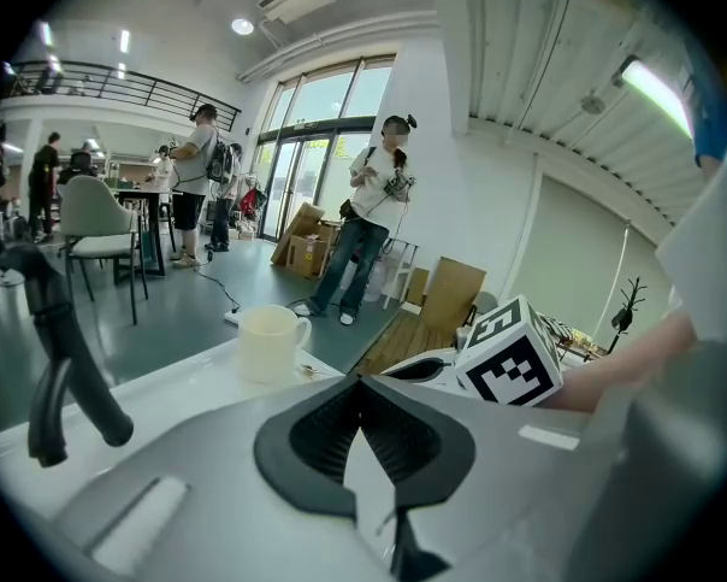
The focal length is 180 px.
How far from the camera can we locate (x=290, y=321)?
263 mm

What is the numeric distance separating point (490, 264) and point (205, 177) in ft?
10.926

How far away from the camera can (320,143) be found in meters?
2.897

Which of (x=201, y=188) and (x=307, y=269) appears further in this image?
(x=307, y=269)

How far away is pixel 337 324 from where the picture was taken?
1426 mm

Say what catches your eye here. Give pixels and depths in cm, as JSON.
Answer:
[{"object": "mug", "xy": [267, 341], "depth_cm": 20.5}]

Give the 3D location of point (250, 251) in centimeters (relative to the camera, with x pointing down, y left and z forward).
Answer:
(-65.5, 186.7, 267.9)

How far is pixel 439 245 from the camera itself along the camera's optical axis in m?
2.204

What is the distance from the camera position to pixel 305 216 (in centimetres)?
218.2

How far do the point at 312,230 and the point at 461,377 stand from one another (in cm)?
265.6

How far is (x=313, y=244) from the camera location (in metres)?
2.092

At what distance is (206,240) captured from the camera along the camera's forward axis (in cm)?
259.3

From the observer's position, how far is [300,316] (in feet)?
4.408

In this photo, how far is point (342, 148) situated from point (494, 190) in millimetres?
2578

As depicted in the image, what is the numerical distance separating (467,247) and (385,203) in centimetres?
136.3

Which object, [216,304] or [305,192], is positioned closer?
[216,304]

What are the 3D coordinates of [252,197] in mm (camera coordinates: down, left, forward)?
(-2003, 2372, 3229)

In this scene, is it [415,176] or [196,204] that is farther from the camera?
[415,176]
